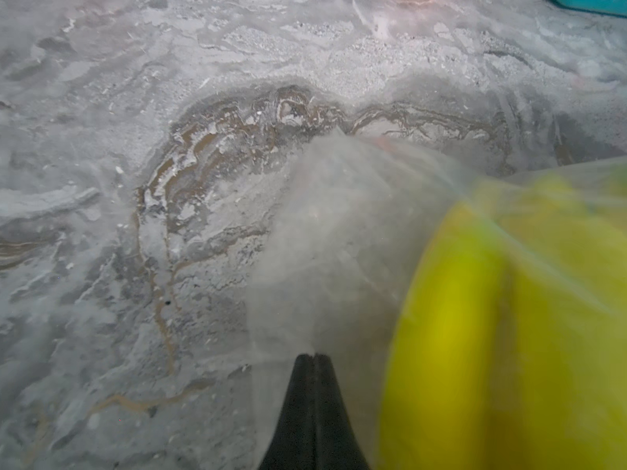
**Please report the distance between the lens and pixel (x=75, y=387).
1) 109 millimeters
2) 232 millimeters**
1)

**Find the depth of pixel (x=149, y=139).
1) 214 millimeters
2) 130 millimeters
3) 575 millimeters
4) 351 millimeters**
2)

**Measure pixel (x=28, y=184) to pixel (x=241, y=207), straight line.
1) 93 millimeters
2) 60 millimeters**
1)

**What is the depth value of pixel (x=86, y=221)?
1) 500 millimeters
2) 245 millimeters
3) 120 millimeters**
3)

